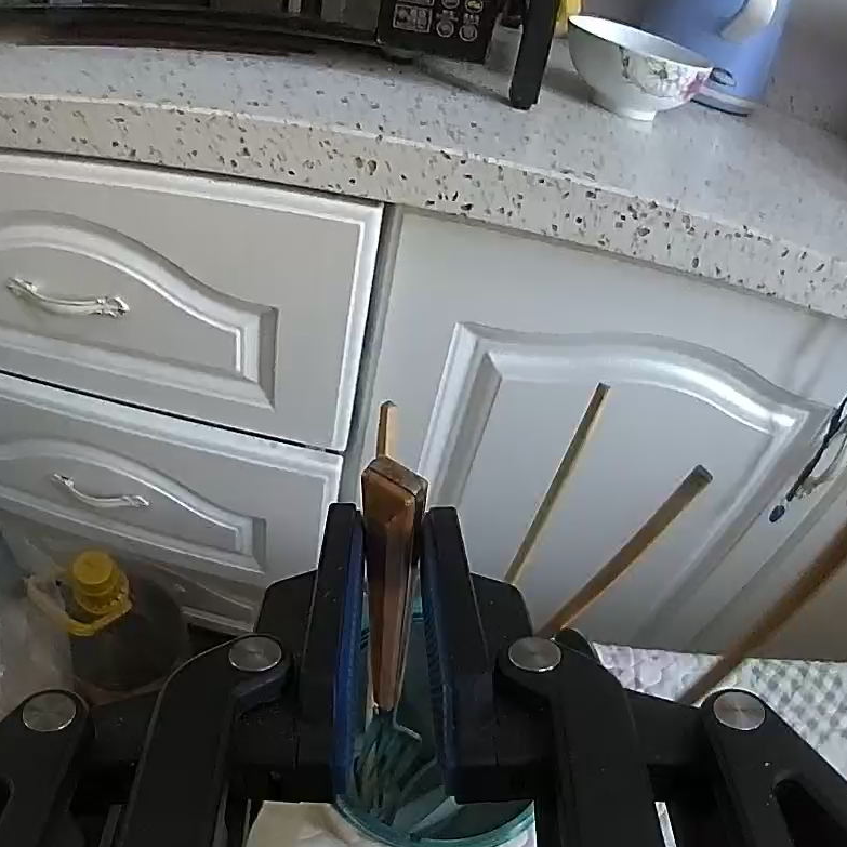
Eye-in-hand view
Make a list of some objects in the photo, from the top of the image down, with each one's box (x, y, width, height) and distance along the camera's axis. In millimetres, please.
- white floral bowl: [568, 15, 150, 106], 437 mm
- plastic oil bottle: [28, 550, 162, 154], 614 mm

